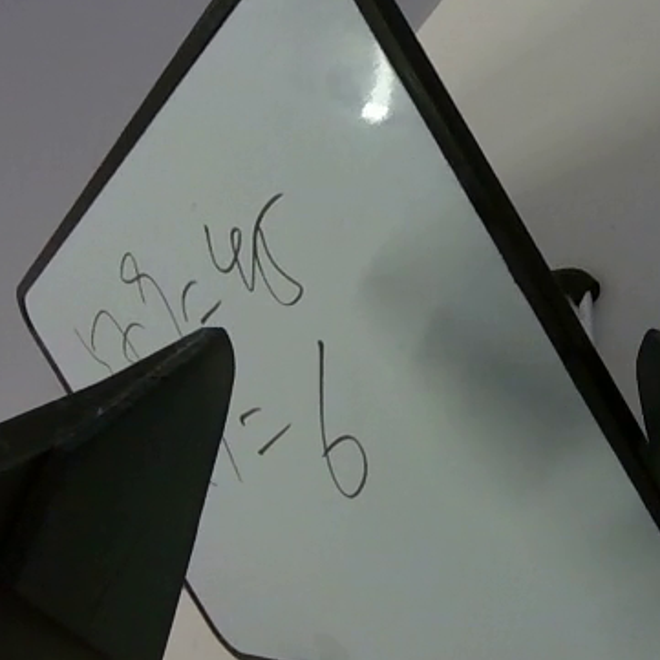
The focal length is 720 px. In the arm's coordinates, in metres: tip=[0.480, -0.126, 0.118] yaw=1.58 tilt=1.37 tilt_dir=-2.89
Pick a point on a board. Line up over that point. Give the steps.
Board: pixel (432, 507)
Going straight down, the gripper lands at: (465, 344)
Error right in the image: about -0.041 m
Error up in the image: about -0.032 m
Image right, in the arm's axes = (cos(yaw), sin(yaw)) = (cos(1.58), sin(1.58)) = (-0.009, 1.000)
Image up, in the arm's axes = (-sin(yaw), cos(yaw)) = (-1.000, -0.009)
Move = error right * image right + error up * image up = -0.041 * (-0.009, 1.000) + (-0.032) * (-1.000, -0.009) = (0.032, -0.041) m
Target = tip + move = (0.480, -0.126) + (0.032, -0.041) = (0.512, -0.167) m
Length of the move = sqrt(0.032^2 + (-0.041)^2) = 0.052 m
Lined up to begin with (within 0.02 m)? 0.052 >= 0.02, so no
